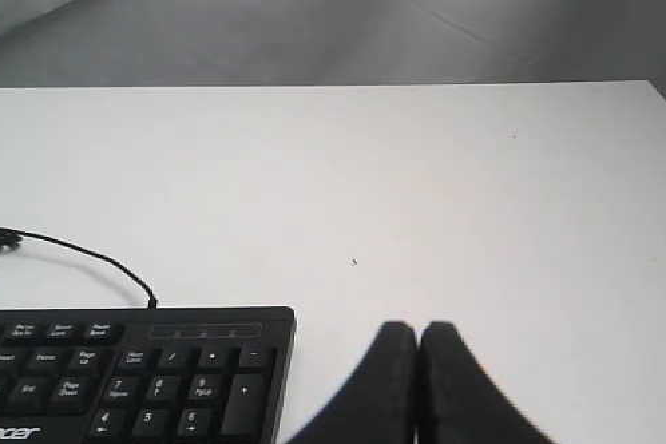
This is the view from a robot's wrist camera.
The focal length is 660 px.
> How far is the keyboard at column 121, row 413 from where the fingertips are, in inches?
9.1 in from the fingertips.
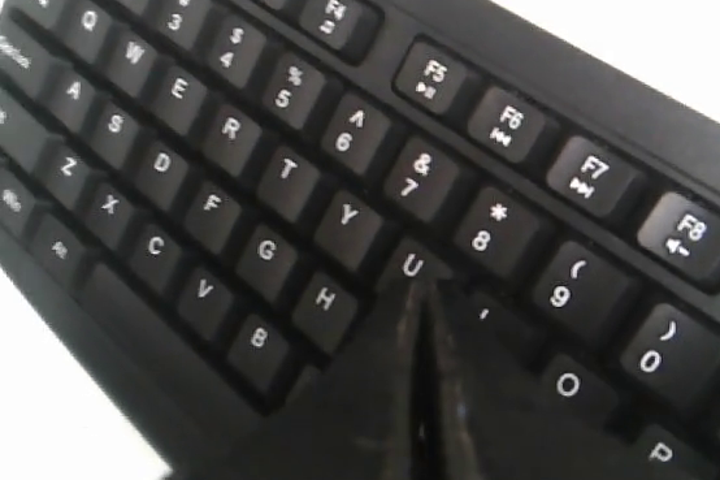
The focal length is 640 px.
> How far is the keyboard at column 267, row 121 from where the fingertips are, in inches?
2.8 in from the fingertips.
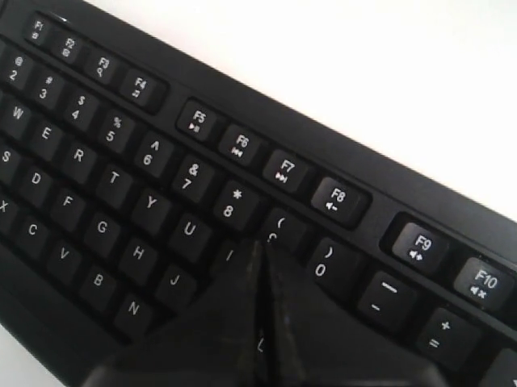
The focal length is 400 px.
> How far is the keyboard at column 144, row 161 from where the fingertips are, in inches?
2.7 in from the fingertips.
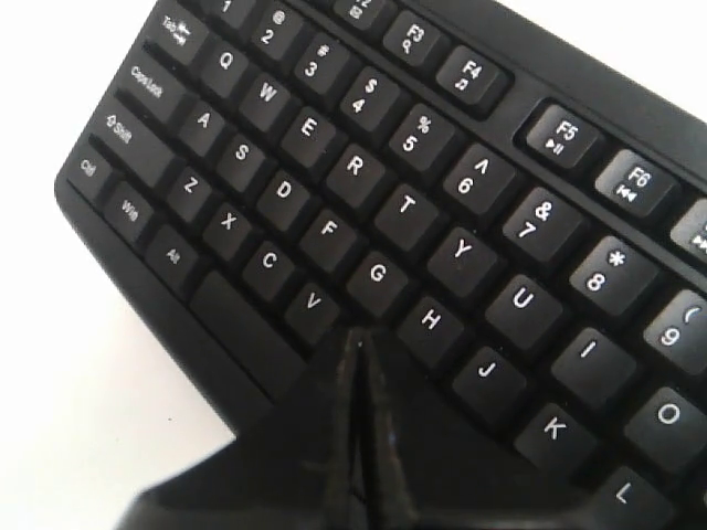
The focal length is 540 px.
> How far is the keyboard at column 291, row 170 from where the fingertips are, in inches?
2.9 in from the fingertips.
